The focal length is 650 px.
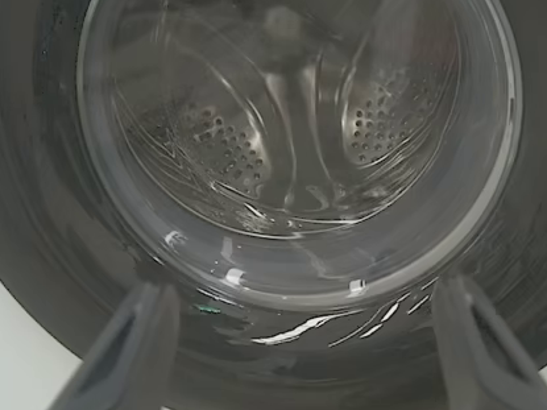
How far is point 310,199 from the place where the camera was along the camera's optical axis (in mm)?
506

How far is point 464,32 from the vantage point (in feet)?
1.341

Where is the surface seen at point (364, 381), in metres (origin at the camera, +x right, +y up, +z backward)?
(0.070, -0.134, -0.487)

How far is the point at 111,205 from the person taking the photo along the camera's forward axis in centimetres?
47.2

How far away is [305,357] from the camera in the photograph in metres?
0.486

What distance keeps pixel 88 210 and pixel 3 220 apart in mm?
55

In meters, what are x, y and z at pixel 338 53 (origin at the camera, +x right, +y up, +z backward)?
(0.046, 0.107, -0.445)

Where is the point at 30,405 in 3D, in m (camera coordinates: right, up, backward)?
(-0.198, -0.165, -0.548)

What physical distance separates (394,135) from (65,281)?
0.851 feet

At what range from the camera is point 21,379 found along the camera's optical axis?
1.764ft

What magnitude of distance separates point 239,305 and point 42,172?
0.169m

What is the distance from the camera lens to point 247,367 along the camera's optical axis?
48.7 centimetres

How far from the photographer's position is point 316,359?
1.593ft

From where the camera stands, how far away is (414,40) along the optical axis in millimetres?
425

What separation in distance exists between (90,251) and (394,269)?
0.736 feet

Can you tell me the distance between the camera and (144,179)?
0.490 metres

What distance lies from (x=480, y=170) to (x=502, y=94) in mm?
60

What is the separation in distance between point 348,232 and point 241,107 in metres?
0.129
